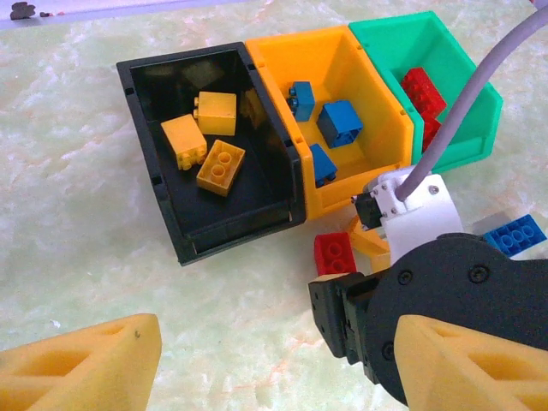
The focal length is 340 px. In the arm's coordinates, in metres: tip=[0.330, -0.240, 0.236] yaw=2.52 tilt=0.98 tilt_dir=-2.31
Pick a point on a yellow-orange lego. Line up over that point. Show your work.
Yellow-orange lego: pixel (221, 166)
Going straight down, the gripper lands at: (234, 349)
Error right in the picture ~ -0.025 m
Error up in the picture ~ 0.163 m
Picture right, in the arm's axes = (cos(yaw), sin(yaw)) = (cos(2.52), sin(2.52)) = (-0.813, 0.582)
Picture up, in the arm's axes = (-sin(yaw), cos(yaw)) = (-0.582, -0.813)
Move = error right * picture right + error up * picture up = -0.025 * (-0.813, 0.582) + 0.163 * (-0.582, -0.813) = (-0.075, -0.147) m
Target = tip + move = (0.330, -0.240) + (-0.075, -0.147) = (0.255, -0.387) m
Distance to move = sqrt((-0.075)**2 + (-0.147)**2) = 0.165 m
Lined up already (within 0.02 m)? 0.165 >= 0.02, so no
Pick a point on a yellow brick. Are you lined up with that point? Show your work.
Yellow brick: pixel (216, 107)
Going straight down, the gripper lands at: (234, 349)
Error right in the picture ~ -0.036 m
Error up in the picture ~ 0.225 m
Picture right, in the arm's axes = (cos(yaw), sin(yaw)) = (cos(2.52), sin(2.52)) = (-0.813, 0.582)
Picture up, in the arm's axes = (-sin(yaw), cos(yaw)) = (-0.582, -0.813)
Move = error right * picture right + error up * picture up = -0.036 * (-0.813, 0.582) + 0.225 * (-0.582, -0.813) = (-0.102, -0.204) m
Target = tip + move = (0.330, -0.240) + (-0.102, -0.204) = (0.228, -0.444) m
Distance to move = sqrt((-0.102)**2 + (-0.204)**2) = 0.228 m
Lined up (within 0.02 m)? 0.228 >= 0.02, so no
